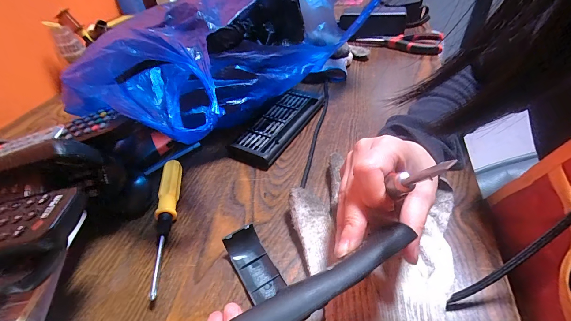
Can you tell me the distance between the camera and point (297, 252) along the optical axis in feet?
0.808

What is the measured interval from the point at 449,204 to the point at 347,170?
111mm

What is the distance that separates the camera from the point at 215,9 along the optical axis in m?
0.325

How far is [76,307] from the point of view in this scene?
226 millimetres

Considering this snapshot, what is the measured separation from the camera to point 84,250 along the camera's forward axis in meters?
0.261

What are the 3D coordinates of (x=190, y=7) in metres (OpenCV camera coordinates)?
(-0.106, -0.172, 0.309)

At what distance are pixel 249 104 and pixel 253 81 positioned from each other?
27 millimetres

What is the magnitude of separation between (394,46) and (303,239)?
0.440 meters

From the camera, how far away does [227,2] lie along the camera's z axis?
341 mm

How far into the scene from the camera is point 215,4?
1.099 feet

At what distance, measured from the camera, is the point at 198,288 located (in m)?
0.230

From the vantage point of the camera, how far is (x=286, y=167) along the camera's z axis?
0.326 m

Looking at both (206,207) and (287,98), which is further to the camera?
(287,98)

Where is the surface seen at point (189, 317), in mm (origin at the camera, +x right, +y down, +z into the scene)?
(-75, 122, 215)

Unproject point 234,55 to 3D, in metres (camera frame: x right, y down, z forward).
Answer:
(-0.054, -0.110, 0.290)

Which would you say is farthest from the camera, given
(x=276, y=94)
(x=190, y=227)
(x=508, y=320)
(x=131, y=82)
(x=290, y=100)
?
(x=290, y=100)

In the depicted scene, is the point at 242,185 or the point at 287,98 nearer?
the point at 242,185

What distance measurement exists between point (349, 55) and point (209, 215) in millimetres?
363

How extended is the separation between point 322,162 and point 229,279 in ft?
0.534

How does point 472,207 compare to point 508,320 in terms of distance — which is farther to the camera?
point 472,207

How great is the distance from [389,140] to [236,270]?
0.164 m

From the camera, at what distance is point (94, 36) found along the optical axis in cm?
52.2

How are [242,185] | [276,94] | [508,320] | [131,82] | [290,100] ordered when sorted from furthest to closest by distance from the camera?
[290,100]
[276,94]
[242,185]
[131,82]
[508,320]
